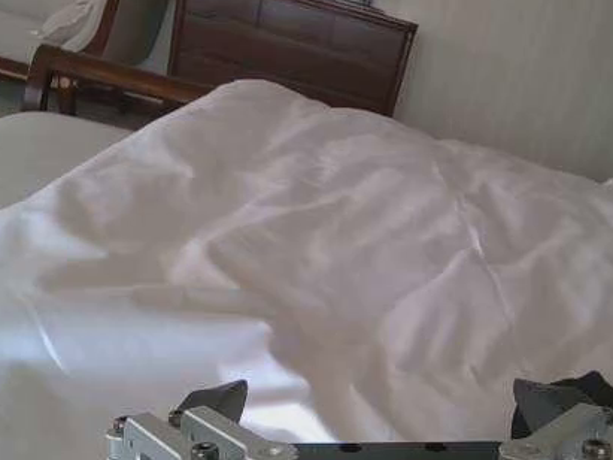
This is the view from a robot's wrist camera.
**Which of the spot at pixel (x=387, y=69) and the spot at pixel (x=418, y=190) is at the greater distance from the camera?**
spot at pixel (x=387, y=69)

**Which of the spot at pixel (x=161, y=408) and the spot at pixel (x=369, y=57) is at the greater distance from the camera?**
spot at pixel (x=369, y=57)

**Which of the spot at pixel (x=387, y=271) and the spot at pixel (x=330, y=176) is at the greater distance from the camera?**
spot at pixel (x=330, y=176)

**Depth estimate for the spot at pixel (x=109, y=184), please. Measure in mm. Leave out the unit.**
610

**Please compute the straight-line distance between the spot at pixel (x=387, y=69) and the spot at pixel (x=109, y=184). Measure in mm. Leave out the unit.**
2514

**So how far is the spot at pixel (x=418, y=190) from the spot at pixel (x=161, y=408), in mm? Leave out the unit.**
665

